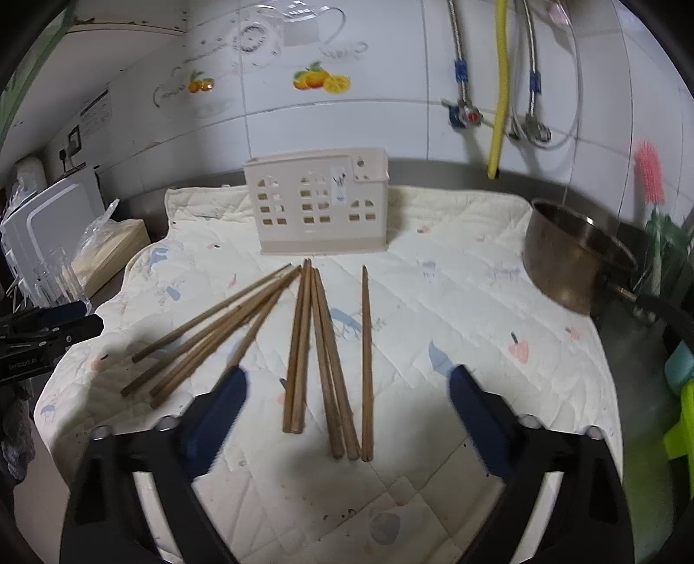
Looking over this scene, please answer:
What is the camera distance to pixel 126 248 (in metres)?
0.437

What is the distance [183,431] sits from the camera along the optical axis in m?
0.063

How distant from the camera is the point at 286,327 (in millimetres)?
267

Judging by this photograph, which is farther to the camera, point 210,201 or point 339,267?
point 210,201

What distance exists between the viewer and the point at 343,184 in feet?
1.047

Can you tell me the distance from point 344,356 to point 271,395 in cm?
7.3

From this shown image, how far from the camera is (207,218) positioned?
48.0 cm

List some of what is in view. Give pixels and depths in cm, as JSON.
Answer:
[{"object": "beige holder", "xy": [321, 208], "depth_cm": 34.2}, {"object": "metal pot", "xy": [573, 256], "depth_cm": 22.0}, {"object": "pale quilted cloth", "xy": [477, 304], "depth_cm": 27.8}]

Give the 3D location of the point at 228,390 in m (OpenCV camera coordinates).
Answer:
(-0.045, 0.036, 0.090)

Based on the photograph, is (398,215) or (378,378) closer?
(378,378)

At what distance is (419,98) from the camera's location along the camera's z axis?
35.2 centimetres

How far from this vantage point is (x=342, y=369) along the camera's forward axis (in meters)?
0.222

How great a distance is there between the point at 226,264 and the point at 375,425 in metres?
0.318

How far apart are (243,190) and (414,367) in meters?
0.420

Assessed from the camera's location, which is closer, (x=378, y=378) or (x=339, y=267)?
(x=378, y=378)

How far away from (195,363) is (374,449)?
0.184 m

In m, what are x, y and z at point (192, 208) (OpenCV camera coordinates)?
(-0.318, -0.180, 0.467)

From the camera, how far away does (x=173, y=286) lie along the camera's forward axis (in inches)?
13.38
